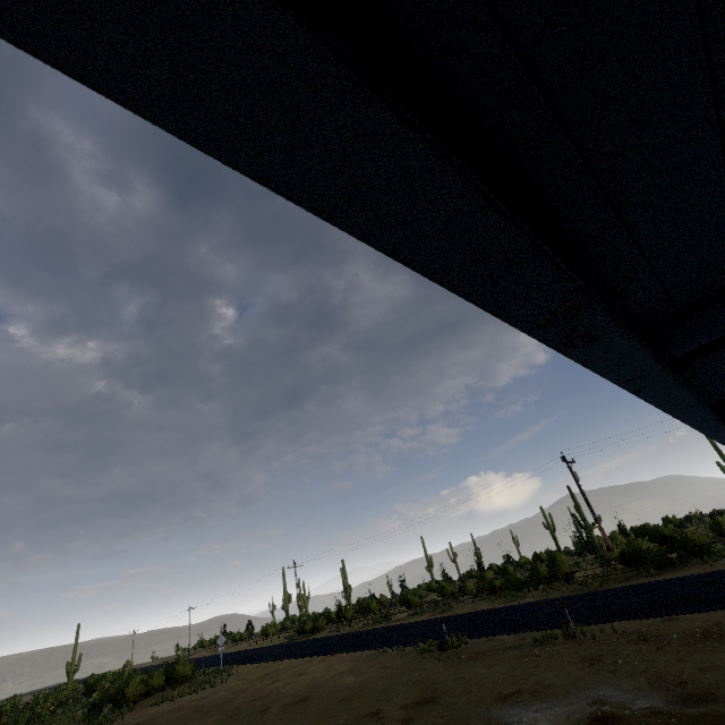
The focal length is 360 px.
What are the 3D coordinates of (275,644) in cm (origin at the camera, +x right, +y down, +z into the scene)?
(-1077, 3497, 4503)

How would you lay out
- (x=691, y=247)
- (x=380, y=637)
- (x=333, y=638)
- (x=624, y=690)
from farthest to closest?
1. (x=333, y=638)
2. (x=380, y=637)
3. (x=624, y=690)
4. (x=691, y=247)

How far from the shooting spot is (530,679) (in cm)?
1045

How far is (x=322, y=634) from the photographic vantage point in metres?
40.1

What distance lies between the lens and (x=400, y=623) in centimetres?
3050

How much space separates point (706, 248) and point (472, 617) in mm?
27628

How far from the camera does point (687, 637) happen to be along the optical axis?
402 inches

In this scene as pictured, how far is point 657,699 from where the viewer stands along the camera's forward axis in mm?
7551

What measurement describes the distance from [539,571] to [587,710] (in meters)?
23.9

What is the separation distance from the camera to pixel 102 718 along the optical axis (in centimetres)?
2353

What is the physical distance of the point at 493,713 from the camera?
906 cm

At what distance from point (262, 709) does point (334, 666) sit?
533cm

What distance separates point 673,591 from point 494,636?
7.76 m

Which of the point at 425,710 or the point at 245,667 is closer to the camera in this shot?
the point at 425,710

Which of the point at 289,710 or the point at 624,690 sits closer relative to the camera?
the point at 624,690

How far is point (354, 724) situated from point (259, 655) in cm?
3205

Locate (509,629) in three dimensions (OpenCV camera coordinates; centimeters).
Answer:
(680, 1237, 1681)

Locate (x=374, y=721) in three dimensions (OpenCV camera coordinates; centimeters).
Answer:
(35, 1059, 1071)

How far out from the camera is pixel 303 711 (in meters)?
13.7

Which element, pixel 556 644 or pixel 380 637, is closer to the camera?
pixel 556 644

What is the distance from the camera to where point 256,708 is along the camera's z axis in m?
16.2

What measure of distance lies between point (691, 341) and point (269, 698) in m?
23.0

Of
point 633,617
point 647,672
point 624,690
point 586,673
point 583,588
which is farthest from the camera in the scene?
point 583,588
